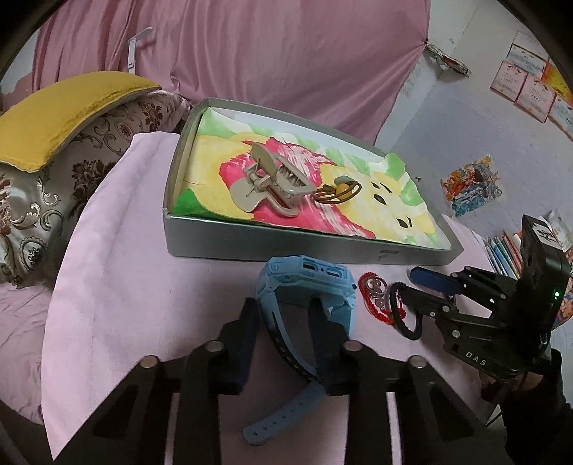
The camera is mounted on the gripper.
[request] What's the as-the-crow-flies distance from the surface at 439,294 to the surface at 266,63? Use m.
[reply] 1.227 m.
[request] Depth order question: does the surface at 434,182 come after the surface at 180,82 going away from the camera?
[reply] Yep.
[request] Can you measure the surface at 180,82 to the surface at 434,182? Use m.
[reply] 1.553 m.
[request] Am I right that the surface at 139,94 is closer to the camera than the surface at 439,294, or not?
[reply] Nope.
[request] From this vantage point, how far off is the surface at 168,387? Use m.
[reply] 0.062 m.
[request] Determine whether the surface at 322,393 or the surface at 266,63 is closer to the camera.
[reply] The surface at 322,393.
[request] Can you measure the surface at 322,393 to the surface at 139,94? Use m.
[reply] 0.798 m.
